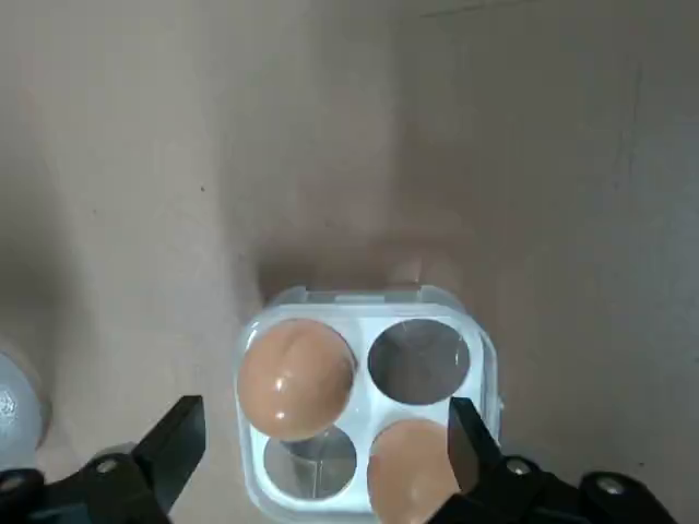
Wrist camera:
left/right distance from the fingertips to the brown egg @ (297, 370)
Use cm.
left by 1.0 centimetres
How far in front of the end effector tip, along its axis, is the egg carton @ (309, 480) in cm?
approx. 2.5 centimetres
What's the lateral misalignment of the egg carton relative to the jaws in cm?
left by 1.1 centimetres
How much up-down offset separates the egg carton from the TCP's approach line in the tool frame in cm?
down by 4.8 centimetres
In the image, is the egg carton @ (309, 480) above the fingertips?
no
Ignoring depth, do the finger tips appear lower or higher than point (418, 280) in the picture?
lower
